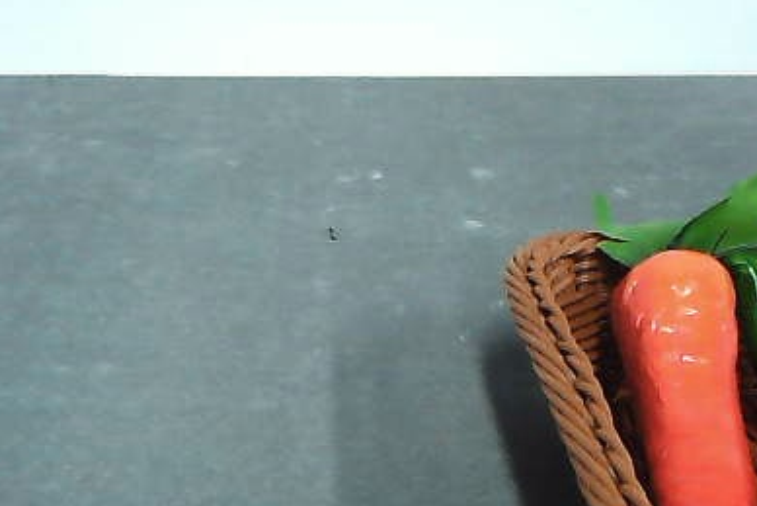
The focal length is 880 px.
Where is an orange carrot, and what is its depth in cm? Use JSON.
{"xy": [676, 333], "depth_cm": 28.3}
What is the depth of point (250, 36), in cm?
70.6
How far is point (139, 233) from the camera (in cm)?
48.0
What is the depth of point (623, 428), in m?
0.305
